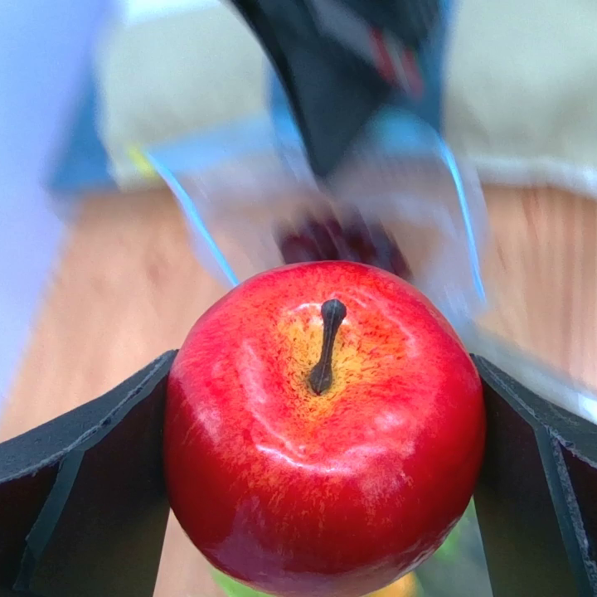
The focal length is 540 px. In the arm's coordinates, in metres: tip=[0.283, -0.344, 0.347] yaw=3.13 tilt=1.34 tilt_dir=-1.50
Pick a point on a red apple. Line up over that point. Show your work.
Red apple: pixel (326, 424)
Spot straight below the gripper: (327, 372)
Gap right in the image ≈ 0.013 m
Gap up in the image ≈ -0.023 m
Image right, in the arm's axes = (cos(yaw), sin(yaw)) = (cos(3.13), sin(3.13)) = (-1.000, 0.012)
Image up, in the arm's axes = (-sin(yaw), cos(yaw)) = (-0.012, -1.000)
Move = gap right × image right + gap up × image up = 0.013 × (-1.000, 0.012) + (-0.023) × (-0.012, -1.000) = (-0.013, 0.023) m
New position = tip + move = (0.283, -0.344) + (-0.013, 0.023) = (0.270, -0.321) m
Distance to move = √((-0.013)² + 0.023²) = 0.026 m
Lined up to begin with (within 0.02 m)? 0.026 ≥ 0.02, so no
